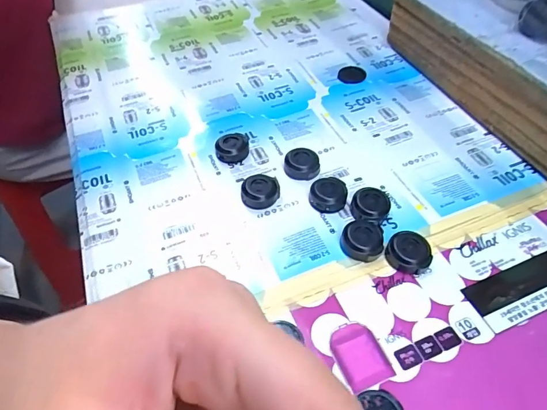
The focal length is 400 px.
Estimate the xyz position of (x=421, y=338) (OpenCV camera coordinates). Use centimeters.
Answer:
(9.3, 8.4, 25.3)

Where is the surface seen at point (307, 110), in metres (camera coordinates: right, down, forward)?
(0.034, -0.094, 0.403)

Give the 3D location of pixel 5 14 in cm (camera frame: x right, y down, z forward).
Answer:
(-35.7, -25.3, 53.6)

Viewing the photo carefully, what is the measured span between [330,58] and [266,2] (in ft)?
0.544

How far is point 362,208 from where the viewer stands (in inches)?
12.03

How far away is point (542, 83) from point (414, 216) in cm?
13.9

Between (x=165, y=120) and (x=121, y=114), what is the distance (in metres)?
0.049

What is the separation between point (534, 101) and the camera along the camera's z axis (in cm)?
31.8

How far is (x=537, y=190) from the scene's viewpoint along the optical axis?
0.320 meters

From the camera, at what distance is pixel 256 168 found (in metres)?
0.357

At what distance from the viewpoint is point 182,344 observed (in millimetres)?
81

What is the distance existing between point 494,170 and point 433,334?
0.538ft

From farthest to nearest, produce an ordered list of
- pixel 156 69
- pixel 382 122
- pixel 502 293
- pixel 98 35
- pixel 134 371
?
pixel 98 35, pixel 156 69, pixel 382 122, pixel 502 293, pixel 134 371

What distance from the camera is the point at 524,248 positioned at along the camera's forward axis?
290 mm

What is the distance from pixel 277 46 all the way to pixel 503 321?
37.7cm

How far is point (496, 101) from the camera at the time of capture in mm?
357

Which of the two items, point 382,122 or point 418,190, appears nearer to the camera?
point 418,190

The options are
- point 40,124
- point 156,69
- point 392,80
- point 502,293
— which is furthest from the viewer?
point 40,124

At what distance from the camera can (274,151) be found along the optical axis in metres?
0.366

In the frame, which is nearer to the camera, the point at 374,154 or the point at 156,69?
the point at 374,154

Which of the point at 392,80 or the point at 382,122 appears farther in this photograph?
the point at 392,80

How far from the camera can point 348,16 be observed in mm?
522

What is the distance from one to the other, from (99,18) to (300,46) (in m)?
0.278
